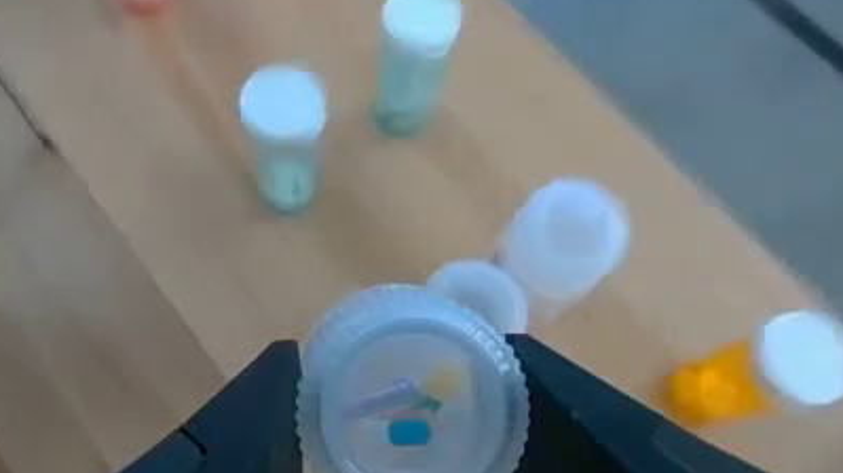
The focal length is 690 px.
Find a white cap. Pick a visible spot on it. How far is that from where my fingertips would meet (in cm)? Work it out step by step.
Where the fingertips would meet: pixel (405, 367), depth ≈ 10.9 cm
White cap: pixel (806, 345), depth ≈ 18.9 cm
Forward = object depth - fingertip depth = 18.9 - 10.9 = 8.0 cm
Right of the fingertips ≈ 11.9 cm
Down from the fingertips ≈ 0.8 cm
Straight-line distance = sqrt(forward^2 + right^2 + down^2) = sqrt(8.0^2 + 11.9^2 + 0.8^2) = 14.4 cm
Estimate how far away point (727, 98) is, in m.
1.501
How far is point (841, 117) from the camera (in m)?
1.493
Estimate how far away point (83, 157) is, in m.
0.270
